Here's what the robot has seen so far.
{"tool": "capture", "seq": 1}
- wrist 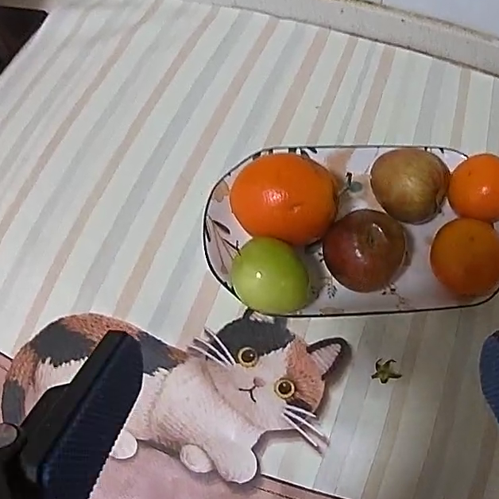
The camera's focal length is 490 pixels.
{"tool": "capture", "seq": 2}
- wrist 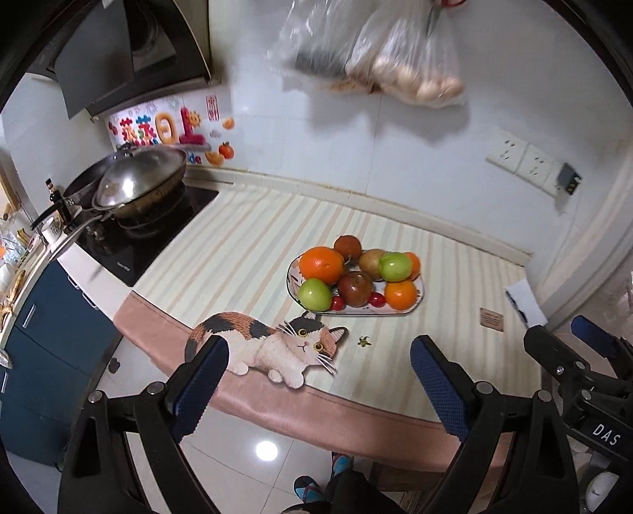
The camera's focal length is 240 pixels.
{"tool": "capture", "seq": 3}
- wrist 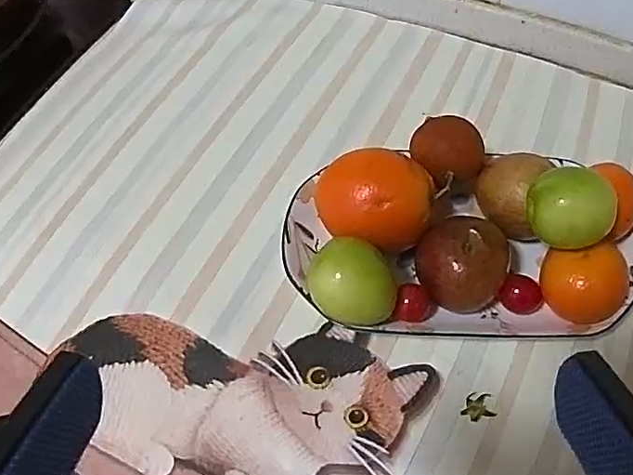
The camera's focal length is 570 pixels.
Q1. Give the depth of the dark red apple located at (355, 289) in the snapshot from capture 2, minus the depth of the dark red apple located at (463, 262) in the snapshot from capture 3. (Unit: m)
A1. 0.064 m

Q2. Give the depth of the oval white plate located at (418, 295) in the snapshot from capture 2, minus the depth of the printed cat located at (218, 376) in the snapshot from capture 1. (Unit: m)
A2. 0.089 m

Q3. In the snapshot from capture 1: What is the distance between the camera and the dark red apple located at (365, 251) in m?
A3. 0.358 m

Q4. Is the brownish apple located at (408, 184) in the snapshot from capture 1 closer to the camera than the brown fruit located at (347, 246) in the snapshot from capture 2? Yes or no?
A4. yes

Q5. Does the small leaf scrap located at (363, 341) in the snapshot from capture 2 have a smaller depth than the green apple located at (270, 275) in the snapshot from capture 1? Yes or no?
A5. no

